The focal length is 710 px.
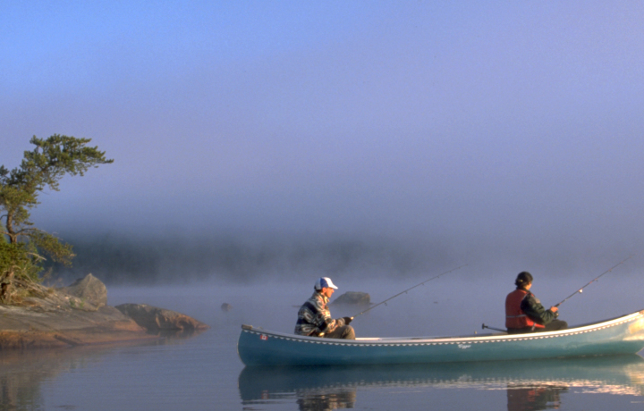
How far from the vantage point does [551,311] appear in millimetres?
15946

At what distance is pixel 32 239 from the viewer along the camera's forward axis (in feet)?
79.0

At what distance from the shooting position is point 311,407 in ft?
36.2

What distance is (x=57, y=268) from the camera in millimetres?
64065

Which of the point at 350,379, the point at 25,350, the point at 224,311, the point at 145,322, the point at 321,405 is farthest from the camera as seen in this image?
the point at 224,311

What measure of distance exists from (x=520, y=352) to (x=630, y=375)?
2516 mm

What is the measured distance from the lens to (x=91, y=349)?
20.4 m

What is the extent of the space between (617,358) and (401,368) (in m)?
5.17

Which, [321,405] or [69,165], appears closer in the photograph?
[321,405]

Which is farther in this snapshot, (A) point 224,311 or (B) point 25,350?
(A) point 224,311

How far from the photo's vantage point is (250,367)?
16.2 metres

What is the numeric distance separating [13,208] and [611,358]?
18.6m

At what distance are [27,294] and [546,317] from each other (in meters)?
16.9

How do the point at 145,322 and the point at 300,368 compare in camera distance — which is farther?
the point at 145,322

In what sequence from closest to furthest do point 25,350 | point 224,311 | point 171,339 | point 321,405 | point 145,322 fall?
point 321,405
point 25,350
point 171,339
point 145,322
point 224,311

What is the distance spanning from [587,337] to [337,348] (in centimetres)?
568

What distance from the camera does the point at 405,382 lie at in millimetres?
13564

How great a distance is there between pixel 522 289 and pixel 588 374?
2.50 m

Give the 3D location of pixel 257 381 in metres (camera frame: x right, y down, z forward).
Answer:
(-1.30, 3.52, 14.19)

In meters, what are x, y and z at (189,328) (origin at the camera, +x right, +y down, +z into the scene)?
(-5.20, 4.82, 27.74)

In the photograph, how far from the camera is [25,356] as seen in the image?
18.8 m

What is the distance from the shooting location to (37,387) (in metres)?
13.1

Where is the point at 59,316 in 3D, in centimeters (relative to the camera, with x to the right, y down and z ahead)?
(-839, 356, 2258)
